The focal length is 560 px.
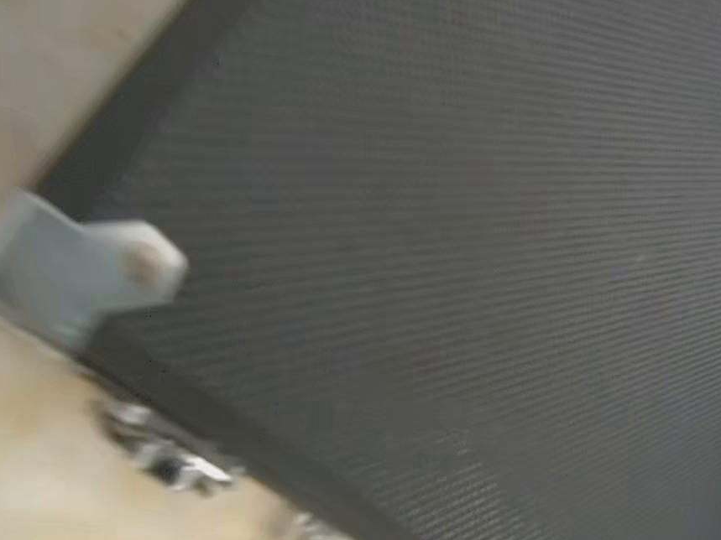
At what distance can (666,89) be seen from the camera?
0.546 feet

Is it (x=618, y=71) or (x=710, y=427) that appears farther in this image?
(x=710, y=427)

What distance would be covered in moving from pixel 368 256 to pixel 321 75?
3.0 cm

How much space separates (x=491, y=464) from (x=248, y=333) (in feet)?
0.222

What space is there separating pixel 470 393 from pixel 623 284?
6.4cm

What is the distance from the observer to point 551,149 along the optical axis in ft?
0.454

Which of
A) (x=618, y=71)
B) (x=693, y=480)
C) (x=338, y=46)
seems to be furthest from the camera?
(x=693, y=480)

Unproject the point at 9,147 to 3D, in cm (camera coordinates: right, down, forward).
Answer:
(-7.3, -2.3, 12.8)

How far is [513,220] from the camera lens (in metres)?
0.130

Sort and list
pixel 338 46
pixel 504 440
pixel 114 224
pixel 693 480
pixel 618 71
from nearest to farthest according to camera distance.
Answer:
pixel 114 224 < pixel 338 46 < pixel 504 440 < pixel 618 71 < pixel 693 480

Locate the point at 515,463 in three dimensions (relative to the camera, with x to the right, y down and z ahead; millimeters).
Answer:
(38, 44, 130)

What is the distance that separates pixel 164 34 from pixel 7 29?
0.057m

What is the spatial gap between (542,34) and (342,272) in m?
0.076

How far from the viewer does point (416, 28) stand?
0.115 m

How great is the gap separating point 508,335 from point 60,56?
11.4 centimetres

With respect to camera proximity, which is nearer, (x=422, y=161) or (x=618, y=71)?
(x=422, y=161)

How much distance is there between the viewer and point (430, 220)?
0.116 metres

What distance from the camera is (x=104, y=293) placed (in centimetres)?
7.9

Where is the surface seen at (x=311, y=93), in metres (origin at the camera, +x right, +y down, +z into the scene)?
(-0.008, -0.027, 0.101)

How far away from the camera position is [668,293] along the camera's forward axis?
169mm

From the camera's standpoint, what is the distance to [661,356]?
168 millimetres

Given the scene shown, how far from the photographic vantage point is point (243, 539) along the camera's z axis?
15.4 cm

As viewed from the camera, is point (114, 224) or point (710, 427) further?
point (710, 427)
